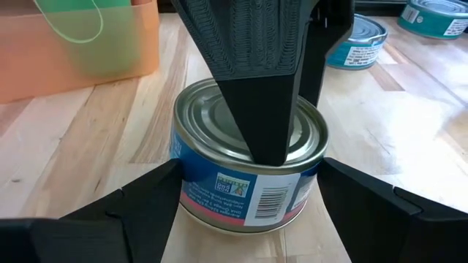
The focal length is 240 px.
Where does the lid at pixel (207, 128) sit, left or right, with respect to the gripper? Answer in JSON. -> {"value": "left"}
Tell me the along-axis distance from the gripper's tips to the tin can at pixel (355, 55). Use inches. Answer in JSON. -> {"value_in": 6.6}
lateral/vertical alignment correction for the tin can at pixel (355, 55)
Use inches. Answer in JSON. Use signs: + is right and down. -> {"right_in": 4.7, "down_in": -1.6}
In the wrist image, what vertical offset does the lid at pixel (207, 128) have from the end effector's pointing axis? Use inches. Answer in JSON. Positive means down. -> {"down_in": -0.8}
